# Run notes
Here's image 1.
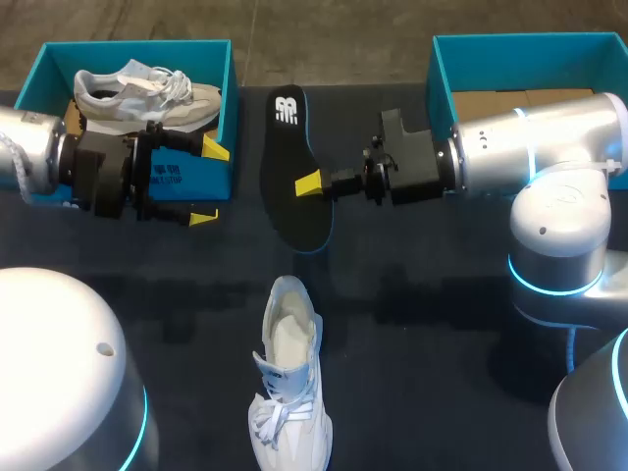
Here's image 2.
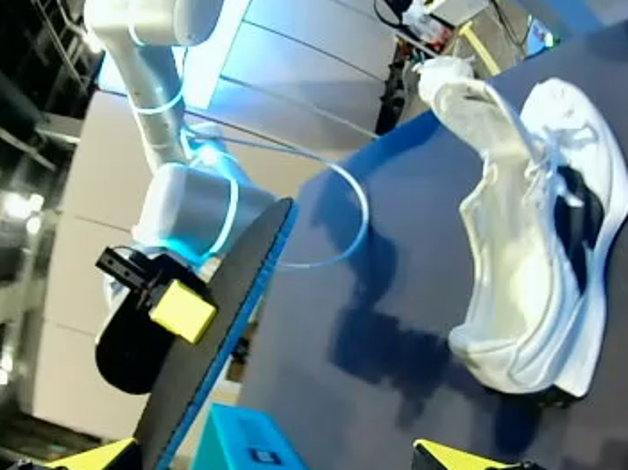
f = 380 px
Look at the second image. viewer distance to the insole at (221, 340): 5.9 inches
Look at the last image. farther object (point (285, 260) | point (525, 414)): point (285, 260)
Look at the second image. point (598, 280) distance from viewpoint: 9.3 inches
